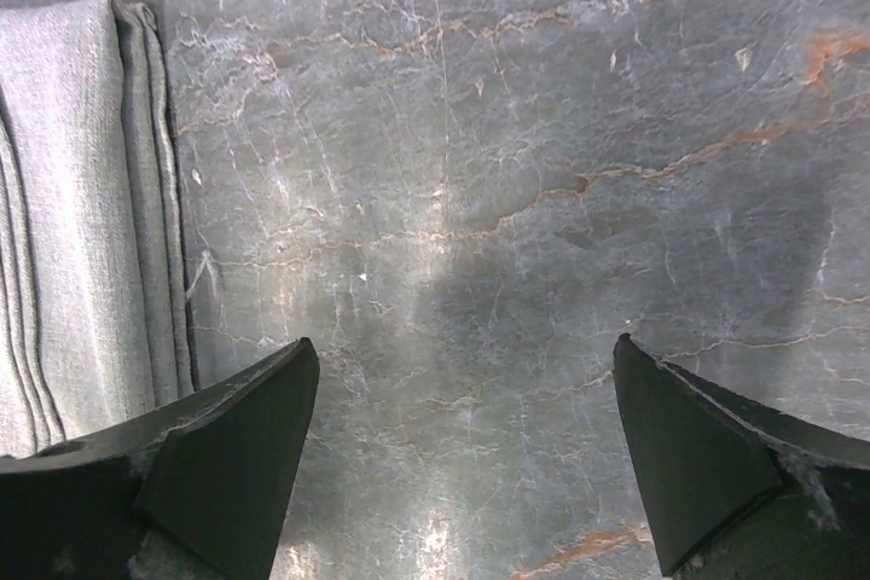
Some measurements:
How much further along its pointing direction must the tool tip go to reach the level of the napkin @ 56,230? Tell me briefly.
Approximately 3.3 in.
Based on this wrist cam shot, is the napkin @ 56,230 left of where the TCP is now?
yes
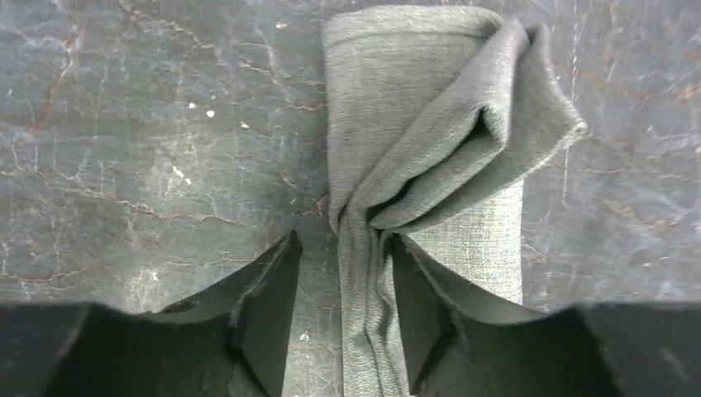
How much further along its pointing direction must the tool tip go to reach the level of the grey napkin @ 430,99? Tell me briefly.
Approximately 1.1 in.
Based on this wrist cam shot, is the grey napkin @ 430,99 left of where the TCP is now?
no
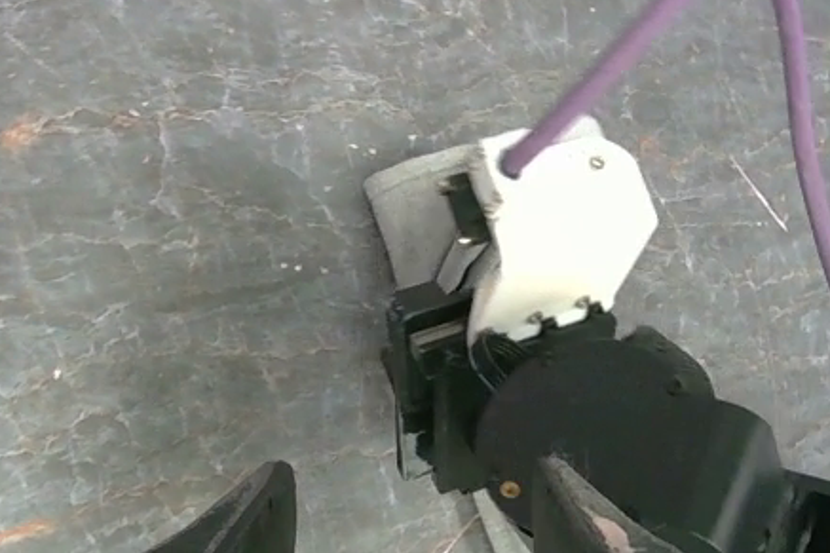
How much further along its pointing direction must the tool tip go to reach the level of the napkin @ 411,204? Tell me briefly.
Approximately 9.7 in.
